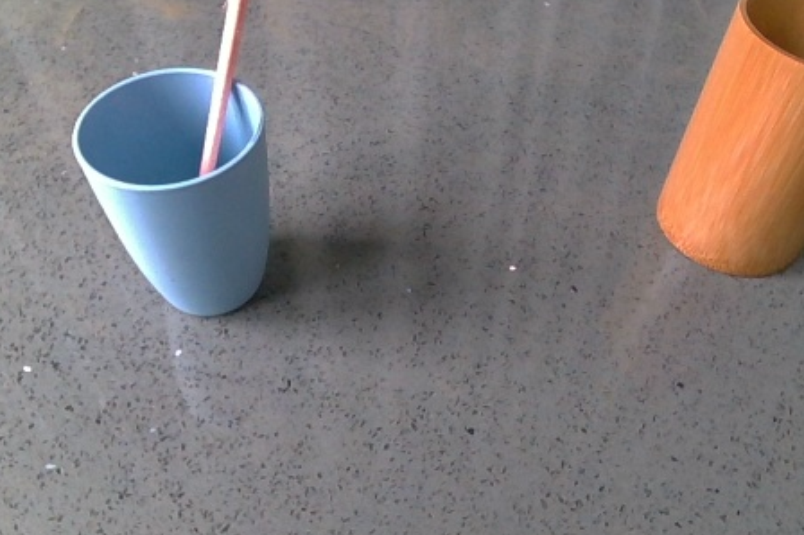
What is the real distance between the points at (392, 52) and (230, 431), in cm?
31.0
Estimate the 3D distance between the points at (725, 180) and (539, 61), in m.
0.212
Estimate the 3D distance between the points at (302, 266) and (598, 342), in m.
0.163
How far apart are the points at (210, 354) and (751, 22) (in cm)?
30.0
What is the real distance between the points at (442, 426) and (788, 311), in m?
0.199
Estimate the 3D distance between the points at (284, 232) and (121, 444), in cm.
14.3
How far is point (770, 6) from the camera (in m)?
0.337
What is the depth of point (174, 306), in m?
0.365
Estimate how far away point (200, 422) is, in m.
0.328
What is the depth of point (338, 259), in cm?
39.3
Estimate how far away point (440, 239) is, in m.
0.402
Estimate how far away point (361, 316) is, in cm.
36.5
